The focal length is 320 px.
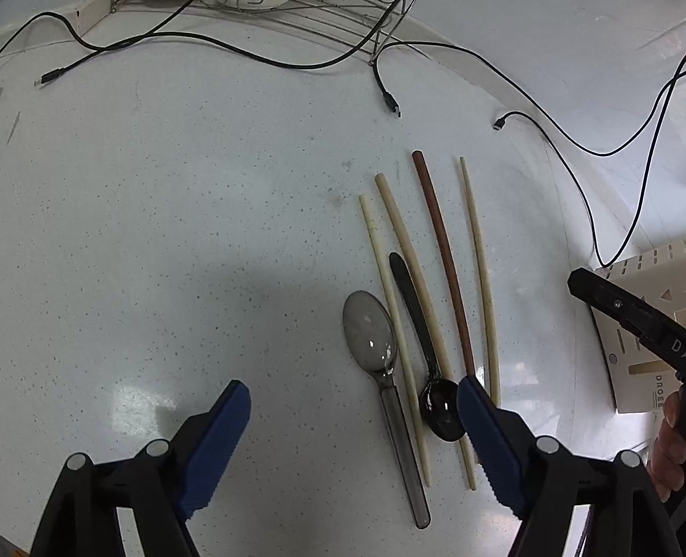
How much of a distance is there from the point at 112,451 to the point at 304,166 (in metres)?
0.215

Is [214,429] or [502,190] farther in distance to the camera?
[502,190]

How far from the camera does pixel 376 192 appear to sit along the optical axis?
0.741ft

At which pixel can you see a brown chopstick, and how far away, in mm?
(445, 257), 230 mm

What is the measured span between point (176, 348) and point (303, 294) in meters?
0.079

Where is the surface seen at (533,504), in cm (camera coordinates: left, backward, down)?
(-4.2, -4.6, 4.9)

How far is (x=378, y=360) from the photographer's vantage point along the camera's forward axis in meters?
0.187

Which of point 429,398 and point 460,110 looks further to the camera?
point 460,110

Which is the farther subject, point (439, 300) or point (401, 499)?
point (439, 300)

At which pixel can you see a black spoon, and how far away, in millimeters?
(424,339), 198 millimeters

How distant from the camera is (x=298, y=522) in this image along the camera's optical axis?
0.141m

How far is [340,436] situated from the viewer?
0.167 meters

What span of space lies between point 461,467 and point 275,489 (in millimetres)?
135

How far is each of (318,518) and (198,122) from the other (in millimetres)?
269

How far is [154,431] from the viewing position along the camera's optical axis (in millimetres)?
130

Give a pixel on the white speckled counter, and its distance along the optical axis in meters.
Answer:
(180, 267), 0.160 meters

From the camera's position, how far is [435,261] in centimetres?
22.9

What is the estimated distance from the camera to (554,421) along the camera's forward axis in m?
0.231

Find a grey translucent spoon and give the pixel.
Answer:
[368, 337]

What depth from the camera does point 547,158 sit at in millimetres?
372

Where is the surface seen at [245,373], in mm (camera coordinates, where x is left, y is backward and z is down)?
(53, -159, 50)
